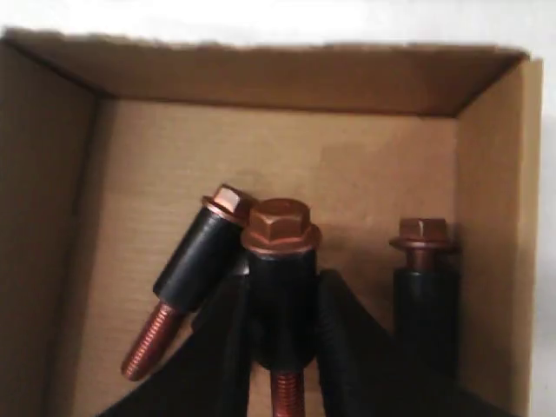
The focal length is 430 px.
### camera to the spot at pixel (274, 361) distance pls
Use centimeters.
Approximately 10.6 cm

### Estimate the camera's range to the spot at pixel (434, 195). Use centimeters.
Approximately 16.6 cm

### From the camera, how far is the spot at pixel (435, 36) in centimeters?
Approximately 17.6 cm

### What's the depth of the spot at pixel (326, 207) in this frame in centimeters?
Approximately 16.9 cm

